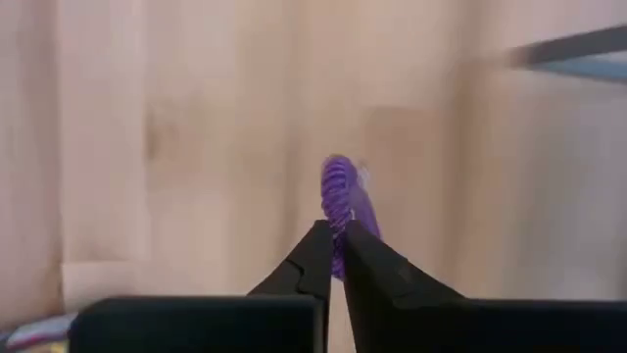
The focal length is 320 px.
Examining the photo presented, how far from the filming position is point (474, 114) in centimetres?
23.4

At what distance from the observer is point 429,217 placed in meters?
0.239

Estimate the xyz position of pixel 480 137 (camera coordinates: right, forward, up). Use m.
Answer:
(0.129, 0.239, 0.031)

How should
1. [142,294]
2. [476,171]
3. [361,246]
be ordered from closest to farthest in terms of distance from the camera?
[361,246] → [142,294] → [476,171]

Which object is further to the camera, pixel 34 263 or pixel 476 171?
pixel 476 171

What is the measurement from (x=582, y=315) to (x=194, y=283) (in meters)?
0.203

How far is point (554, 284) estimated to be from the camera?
288 mm

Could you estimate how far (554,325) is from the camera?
0.036 metres

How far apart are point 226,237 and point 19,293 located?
0.116 m

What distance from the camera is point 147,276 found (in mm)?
192

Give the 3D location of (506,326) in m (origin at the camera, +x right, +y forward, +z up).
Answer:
(0.022, 0.035, -0.017)

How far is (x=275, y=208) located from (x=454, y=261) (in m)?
0.152

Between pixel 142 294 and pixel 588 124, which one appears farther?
pixel 588 124

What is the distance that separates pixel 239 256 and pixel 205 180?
5.4 cm

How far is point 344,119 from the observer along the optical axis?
20.8 centimetres

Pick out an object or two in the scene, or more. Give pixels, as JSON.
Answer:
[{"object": "purple coiled band", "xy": [340, 200]}]

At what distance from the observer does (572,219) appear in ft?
0.917

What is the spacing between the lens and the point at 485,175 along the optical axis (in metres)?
0.246
